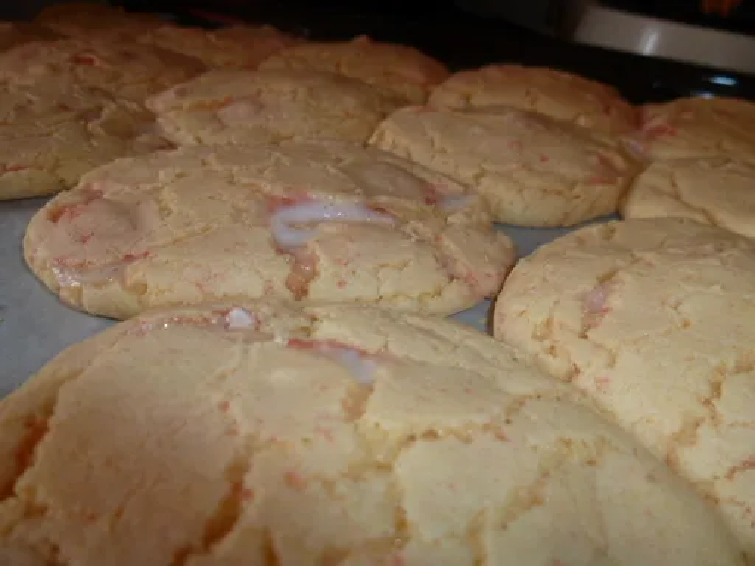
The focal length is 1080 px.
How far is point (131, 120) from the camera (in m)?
0.202
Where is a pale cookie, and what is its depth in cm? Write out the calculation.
Location: (267, 232)
Edges: (28, 232), (506, 236)
Size in the image = √((506 − 28)² + (236 − 232)²) = 478 px
Real size ≈ 7.3 cm
Depth = focal length × real size / size in the image = 1080 × 7.3 / 478 = 16.5 cm
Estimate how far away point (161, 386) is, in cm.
13.0
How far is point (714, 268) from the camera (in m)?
0.160
